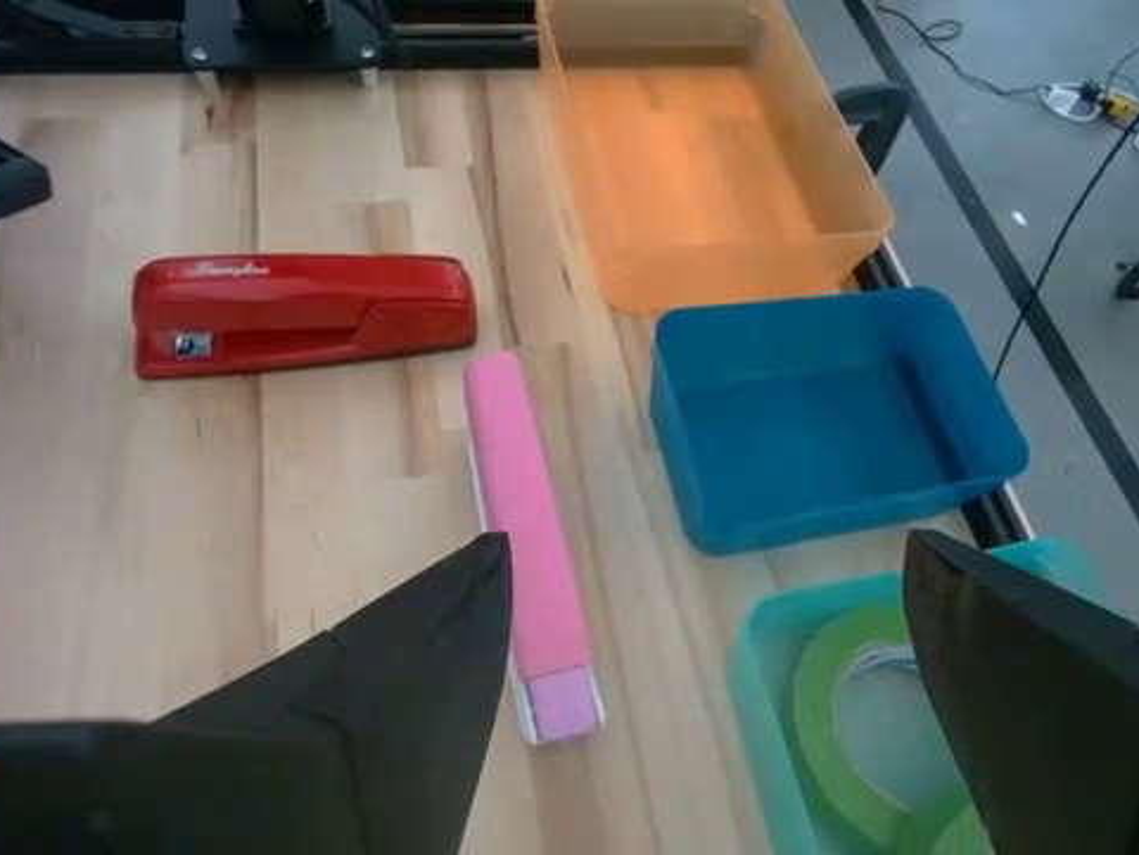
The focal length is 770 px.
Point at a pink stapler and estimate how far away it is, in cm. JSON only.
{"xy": [558, 699], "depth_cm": 33.1}
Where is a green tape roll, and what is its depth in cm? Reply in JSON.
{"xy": [864, 642], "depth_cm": 38.5}
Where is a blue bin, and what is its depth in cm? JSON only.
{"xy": [836, 428], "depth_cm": 47.2}
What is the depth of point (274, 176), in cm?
50.0
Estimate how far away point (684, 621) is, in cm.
40.2
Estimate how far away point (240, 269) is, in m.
0.389
